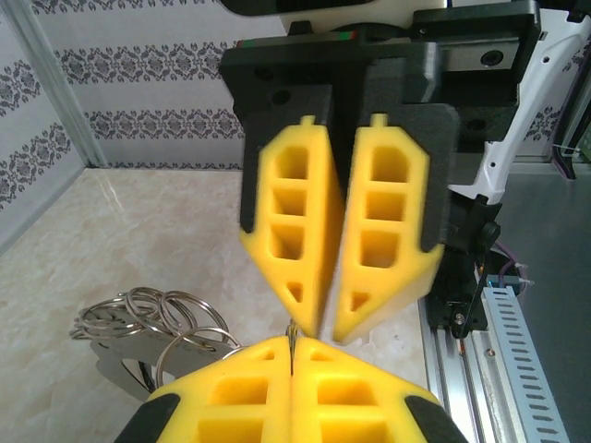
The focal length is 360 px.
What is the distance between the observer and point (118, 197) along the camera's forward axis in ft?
2.440

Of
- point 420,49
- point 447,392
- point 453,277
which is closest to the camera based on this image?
point 420,49

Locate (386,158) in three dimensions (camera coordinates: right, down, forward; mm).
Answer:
(28, -19, 105)

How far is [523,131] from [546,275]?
0.240m

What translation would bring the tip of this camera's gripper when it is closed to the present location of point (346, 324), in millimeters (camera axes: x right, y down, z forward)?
(15, -7, 7)

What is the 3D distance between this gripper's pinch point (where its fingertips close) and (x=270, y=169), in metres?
0.054

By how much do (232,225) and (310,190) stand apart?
0.552 meters

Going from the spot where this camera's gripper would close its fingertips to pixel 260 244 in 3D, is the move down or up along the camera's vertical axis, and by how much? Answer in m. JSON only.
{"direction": "up", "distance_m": 0.028}

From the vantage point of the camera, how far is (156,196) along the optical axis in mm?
735

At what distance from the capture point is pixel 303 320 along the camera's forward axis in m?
0.105

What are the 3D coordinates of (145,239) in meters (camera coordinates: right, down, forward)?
(-0.254, 0.026, 0.640)

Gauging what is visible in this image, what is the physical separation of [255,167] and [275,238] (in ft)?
0.075

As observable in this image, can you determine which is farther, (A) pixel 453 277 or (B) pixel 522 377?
(A) pixel 453 277

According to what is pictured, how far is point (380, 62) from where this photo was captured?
0.107 metres

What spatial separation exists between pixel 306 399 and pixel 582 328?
53.5 cm

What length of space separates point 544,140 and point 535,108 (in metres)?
0.393

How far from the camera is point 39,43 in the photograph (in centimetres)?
71.6

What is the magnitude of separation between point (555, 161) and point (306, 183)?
2.525ft

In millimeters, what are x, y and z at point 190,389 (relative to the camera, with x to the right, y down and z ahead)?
(-18, 30, 67)

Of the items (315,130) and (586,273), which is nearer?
(315,130)

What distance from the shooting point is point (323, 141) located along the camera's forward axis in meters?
0.108

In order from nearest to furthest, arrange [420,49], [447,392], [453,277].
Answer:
[420,49], [447,392], [453,277]

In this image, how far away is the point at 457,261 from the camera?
1.539 feet

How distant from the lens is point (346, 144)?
14.1 cm

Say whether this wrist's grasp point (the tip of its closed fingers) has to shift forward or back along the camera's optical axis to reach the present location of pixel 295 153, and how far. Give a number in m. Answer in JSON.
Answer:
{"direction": "forward", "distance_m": 0.019}

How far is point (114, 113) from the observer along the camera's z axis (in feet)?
2.674
